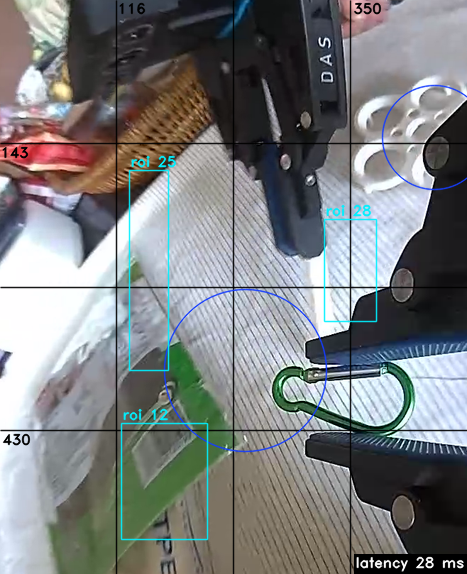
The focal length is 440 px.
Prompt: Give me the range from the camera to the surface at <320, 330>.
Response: 0.267 m

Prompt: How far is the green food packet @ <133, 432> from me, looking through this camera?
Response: 0.289 m

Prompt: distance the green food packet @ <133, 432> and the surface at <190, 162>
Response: 0.278 m

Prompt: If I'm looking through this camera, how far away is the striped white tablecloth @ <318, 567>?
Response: 0.204 m

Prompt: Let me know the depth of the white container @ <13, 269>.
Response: 0.449 m

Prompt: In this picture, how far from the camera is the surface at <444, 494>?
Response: 0.066 m

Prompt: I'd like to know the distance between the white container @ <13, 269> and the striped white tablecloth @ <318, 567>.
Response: 0.424 m

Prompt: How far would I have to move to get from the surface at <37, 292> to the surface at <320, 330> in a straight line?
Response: 0.354 m

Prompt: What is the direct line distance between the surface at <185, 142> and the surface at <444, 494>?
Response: 0.437 m

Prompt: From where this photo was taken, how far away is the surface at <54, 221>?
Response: 0.506 m

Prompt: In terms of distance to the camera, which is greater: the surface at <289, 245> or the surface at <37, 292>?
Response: the surface at <37, 292>

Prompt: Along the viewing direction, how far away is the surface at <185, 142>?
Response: 0.449 m

